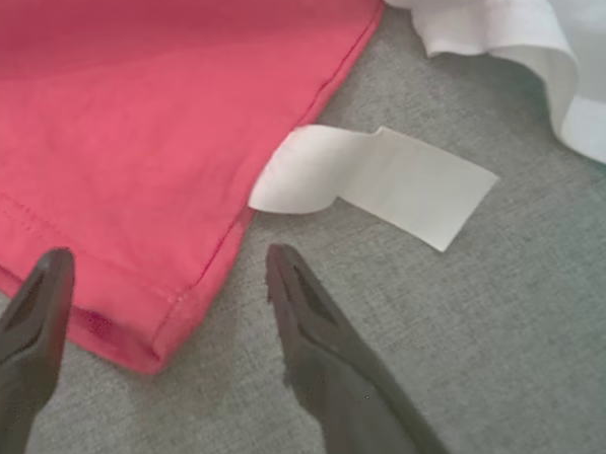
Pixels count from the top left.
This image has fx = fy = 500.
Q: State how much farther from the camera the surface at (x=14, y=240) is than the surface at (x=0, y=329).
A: 45 millimetres.
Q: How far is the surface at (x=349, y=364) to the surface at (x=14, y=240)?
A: 90 millimetres.
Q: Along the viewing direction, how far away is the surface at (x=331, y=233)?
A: 149 millimetres.
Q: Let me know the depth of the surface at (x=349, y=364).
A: 81 millimetres.
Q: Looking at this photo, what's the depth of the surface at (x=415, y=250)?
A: 155 millimetres.
